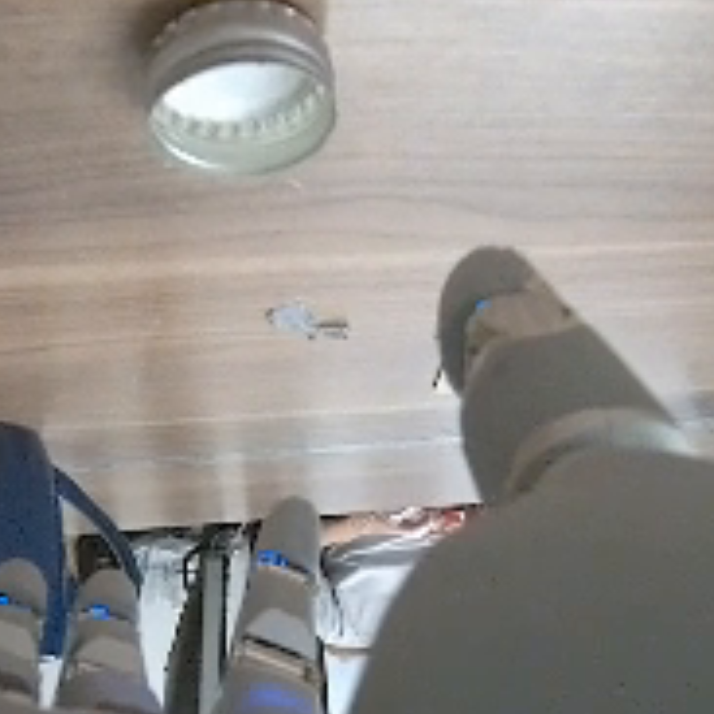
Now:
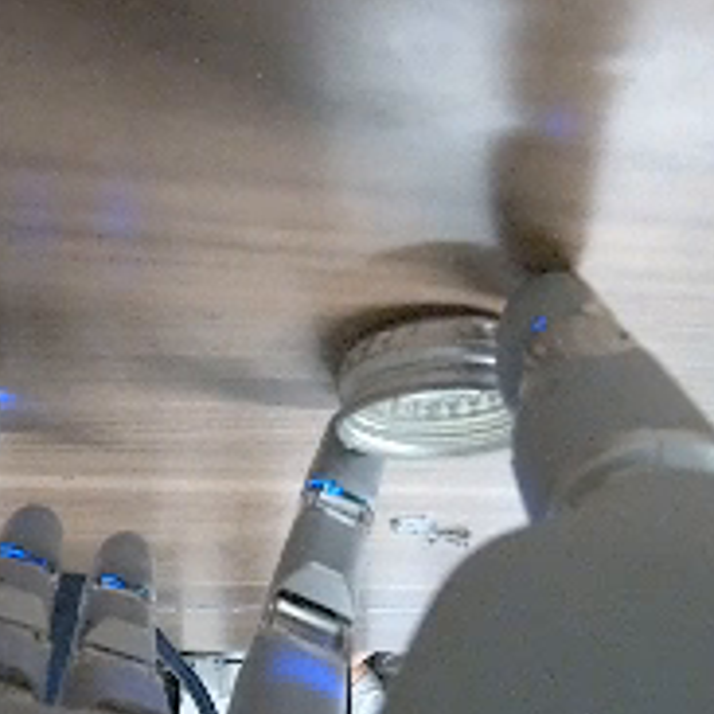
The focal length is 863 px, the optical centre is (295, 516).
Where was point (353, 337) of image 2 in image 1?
[157, 26]
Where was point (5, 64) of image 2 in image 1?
out of view
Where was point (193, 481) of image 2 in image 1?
[59, 269]
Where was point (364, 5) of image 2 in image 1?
out of view
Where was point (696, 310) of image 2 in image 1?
out of view
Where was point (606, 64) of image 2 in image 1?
out of view
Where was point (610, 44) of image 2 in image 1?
out of view
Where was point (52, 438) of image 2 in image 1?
out of view
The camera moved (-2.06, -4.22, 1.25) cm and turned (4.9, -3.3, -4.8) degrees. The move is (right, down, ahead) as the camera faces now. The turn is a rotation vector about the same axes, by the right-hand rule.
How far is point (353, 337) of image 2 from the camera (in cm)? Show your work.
Same point in image 1: (157, 26)
Lens distortion: small, but non-square pixels can throw off triangulation
Depth by eye ~ 16.1 cm
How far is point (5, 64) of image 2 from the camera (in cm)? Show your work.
Same point in image 1: out of view, so can't triangulate
Depth by eye ~ 9.8 cm
